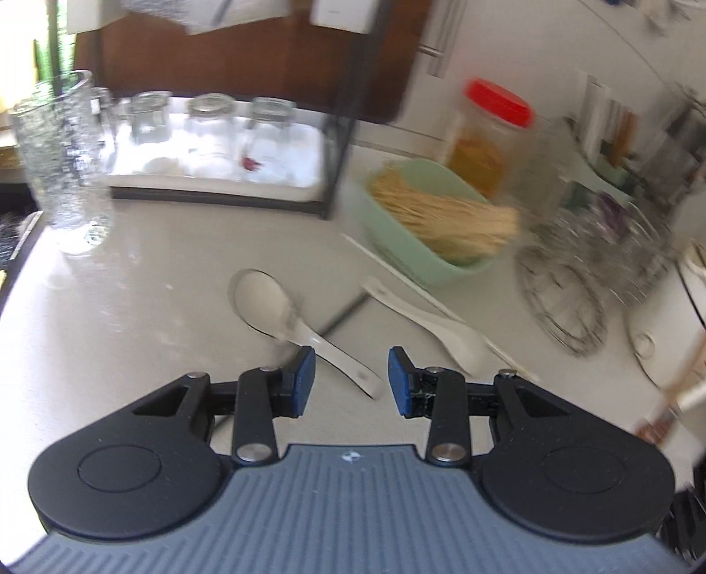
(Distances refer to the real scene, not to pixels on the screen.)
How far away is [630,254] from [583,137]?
17.5 centimetres

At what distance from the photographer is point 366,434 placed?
0.751 ft

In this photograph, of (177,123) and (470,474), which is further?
(177,123)

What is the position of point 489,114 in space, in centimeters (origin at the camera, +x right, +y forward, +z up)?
(16.4, 33.8, 19.6)

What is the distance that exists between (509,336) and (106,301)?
397mm

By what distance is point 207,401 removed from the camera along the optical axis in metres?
0.082

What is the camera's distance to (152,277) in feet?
0.840

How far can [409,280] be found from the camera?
326 millimetres

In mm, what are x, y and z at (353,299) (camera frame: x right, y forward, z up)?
(1, 299, -19)

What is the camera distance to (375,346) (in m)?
0.277

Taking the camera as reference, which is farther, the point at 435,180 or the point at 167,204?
the point at 435,180

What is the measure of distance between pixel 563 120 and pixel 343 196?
14.40 inches

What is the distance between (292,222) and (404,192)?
0.390 ft

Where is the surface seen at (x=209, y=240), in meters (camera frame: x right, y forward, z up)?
(-0.137, 0.295, 0.036)

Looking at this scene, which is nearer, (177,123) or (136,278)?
(136,278)

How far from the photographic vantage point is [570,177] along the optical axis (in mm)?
371

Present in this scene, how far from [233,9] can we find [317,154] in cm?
21.4

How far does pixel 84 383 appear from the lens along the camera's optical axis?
7.23 inches

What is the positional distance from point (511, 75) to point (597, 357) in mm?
405

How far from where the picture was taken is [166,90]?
0.941ft

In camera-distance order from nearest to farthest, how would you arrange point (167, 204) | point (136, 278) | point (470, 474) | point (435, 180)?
point (470, 474)
point (136, 278)
point (167, 204)
point (435, 180)

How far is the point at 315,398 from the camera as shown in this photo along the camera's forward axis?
23.7cm

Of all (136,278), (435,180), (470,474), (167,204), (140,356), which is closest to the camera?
(470,474)
